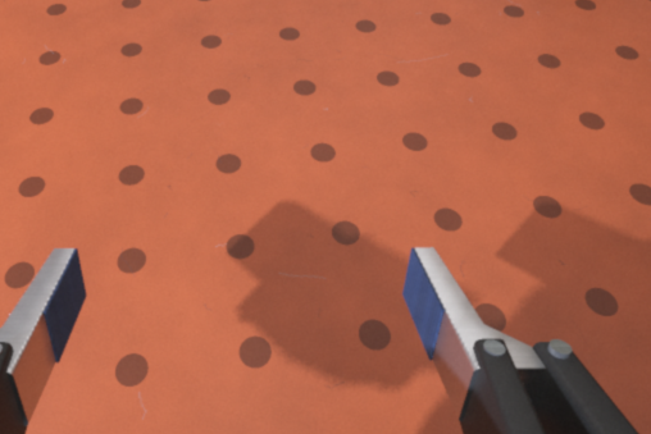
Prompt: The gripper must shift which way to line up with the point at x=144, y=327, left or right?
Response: left

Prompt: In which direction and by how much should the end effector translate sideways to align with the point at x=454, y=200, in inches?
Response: 3.6 right

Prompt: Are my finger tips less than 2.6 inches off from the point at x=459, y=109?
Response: No.

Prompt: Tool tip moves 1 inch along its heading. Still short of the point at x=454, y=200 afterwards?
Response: Yes.

